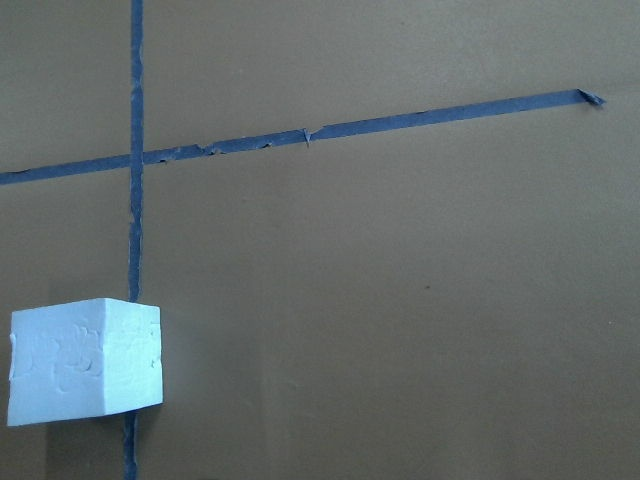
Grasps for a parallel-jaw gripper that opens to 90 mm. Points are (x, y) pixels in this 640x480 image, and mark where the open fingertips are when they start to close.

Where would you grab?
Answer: [[86, 292], [91, 431]]

